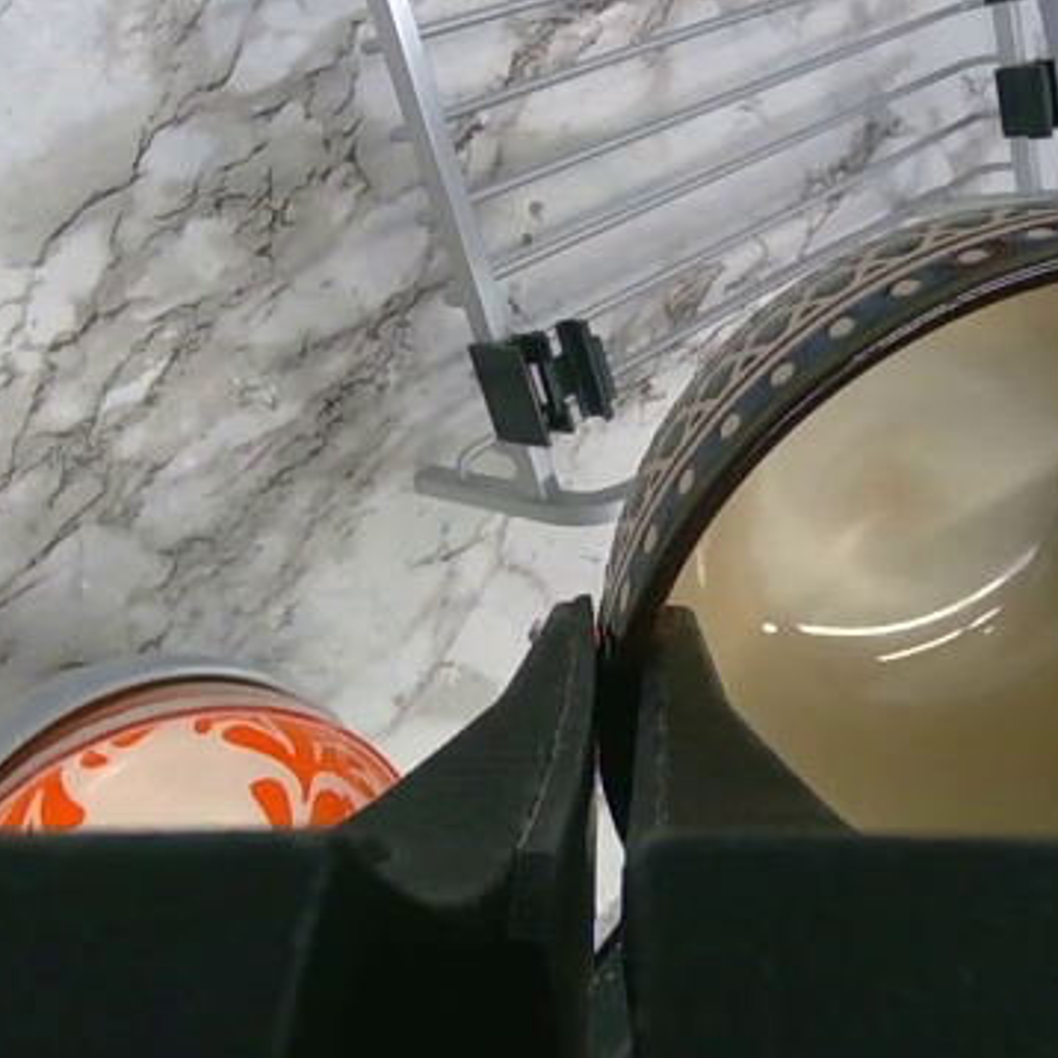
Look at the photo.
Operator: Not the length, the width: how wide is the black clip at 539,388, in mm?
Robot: 36mm
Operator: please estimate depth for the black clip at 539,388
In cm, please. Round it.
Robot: 32cm
